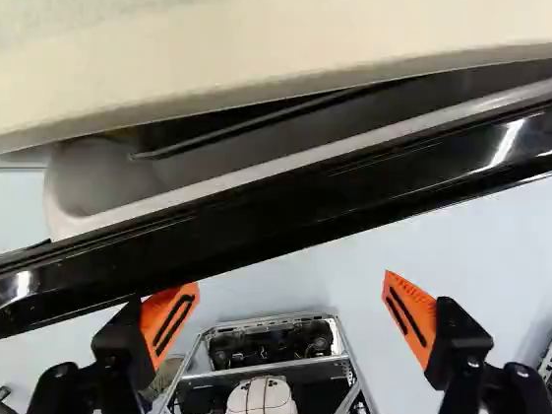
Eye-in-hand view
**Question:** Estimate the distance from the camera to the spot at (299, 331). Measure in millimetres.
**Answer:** 895

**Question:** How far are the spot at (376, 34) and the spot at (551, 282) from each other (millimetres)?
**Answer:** 1511

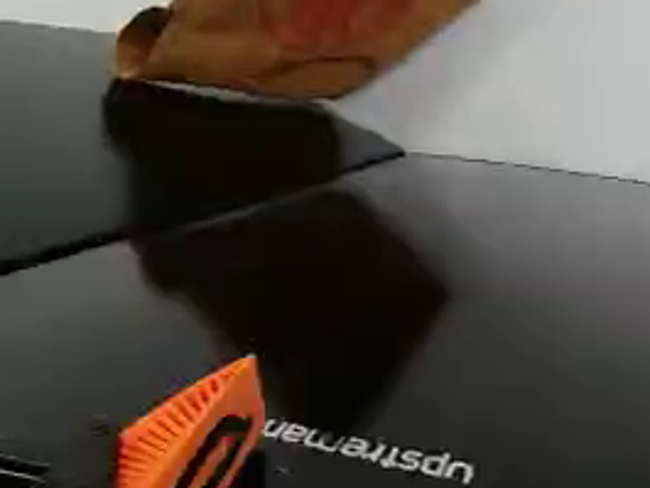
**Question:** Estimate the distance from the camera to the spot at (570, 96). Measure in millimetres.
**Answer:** 806

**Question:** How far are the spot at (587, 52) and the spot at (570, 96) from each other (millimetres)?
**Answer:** 66

